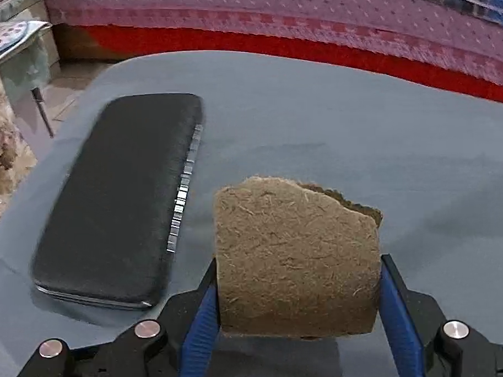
How wide should I open the fingers to get around the brown fibre scrap at (x=298, y=252) (cm)?
5.2 centimetres

Need to know the nearer one: the brown fibre scrap at (x=298, y=252) or the black case at (x=106, y=247).
the brown fibre scrap

